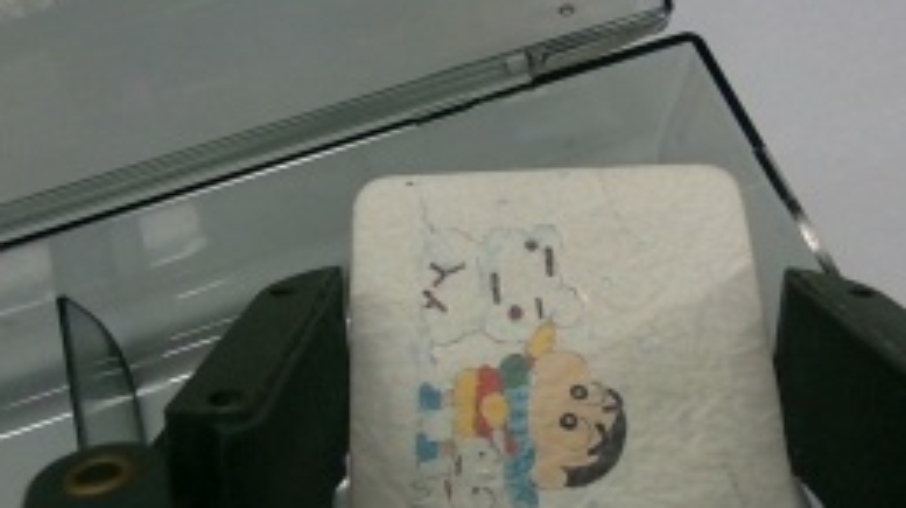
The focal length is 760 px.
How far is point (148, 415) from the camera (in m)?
0.149
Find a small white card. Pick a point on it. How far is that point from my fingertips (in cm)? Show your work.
Where the fingertips would meet: at (569, 313), depth ≈ 11.2 cm
Small white card: at (568, 457), depth ≈ 8.4 cm
Forward = object depth − fingertip depth = 8.4 − 11.2 = -2.8 cm
Right of the fingertips ≈ -0.3 cm
Down from the fingertips ≈ 1.4 cm
Distance = √(forward² + right² + down²) = √((-2.8)² + (-0.3)² + 1.4²) = 3.1 cm
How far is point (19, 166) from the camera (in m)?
0.170
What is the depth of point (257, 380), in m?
0.070
